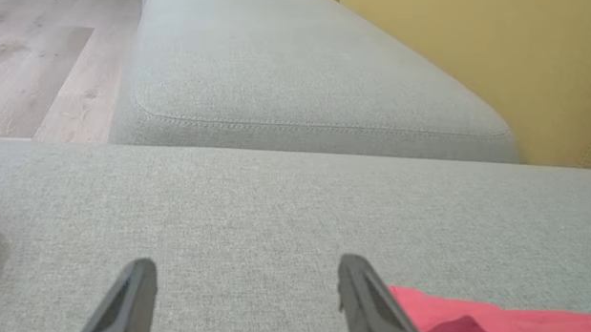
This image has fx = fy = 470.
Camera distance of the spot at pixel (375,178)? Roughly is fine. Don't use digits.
thirty-nine centimetres
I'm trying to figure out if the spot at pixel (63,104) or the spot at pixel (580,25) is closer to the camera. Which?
the spot at pixel (580,25)
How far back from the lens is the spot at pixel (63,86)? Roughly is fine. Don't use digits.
one hundred forty-seven centimetres
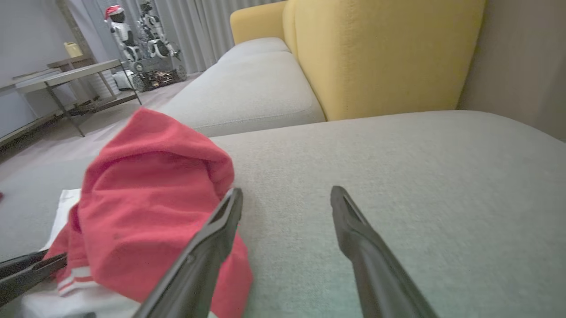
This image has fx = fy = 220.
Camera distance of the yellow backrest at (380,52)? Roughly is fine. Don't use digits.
forty-four centimetres
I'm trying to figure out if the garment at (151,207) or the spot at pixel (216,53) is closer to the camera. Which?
the garment at (151,207)
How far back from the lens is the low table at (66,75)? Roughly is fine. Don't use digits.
one hundred fifty-eight centimetres
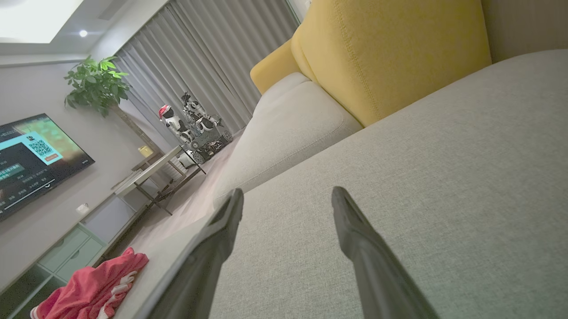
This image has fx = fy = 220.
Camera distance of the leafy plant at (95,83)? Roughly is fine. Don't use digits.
two hundred seventy-five centimetres
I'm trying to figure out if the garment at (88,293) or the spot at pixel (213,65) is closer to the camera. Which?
the garment at (88,293)
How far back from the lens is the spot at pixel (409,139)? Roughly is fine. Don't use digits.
thirty-one centimetres
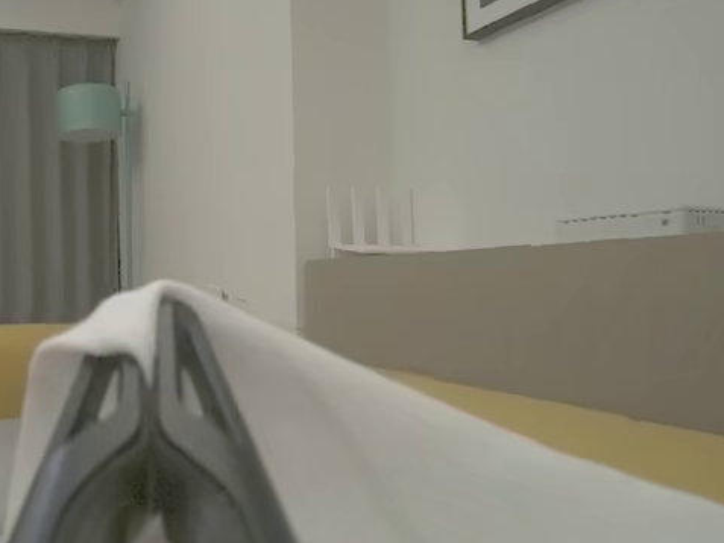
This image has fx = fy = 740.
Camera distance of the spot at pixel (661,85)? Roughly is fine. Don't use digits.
one hundred thirty-six centimetres
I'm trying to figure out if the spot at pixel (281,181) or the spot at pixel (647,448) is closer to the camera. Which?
the spot at pixel (647,448)
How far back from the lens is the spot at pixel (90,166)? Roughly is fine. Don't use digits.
three hundred forty-seven centimetres
